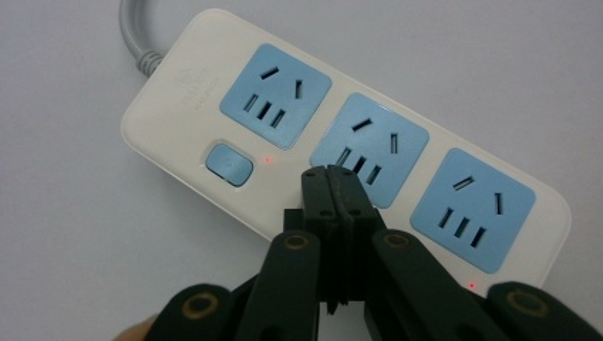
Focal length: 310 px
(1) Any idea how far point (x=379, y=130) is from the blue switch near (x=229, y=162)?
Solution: 6 centimetres.
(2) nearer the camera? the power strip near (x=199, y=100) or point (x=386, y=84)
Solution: The power strip near (x=199, y=100).
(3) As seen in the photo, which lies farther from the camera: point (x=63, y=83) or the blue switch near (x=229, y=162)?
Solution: Point (x=63, y=83).
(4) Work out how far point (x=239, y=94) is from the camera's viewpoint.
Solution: 12 centimetres.
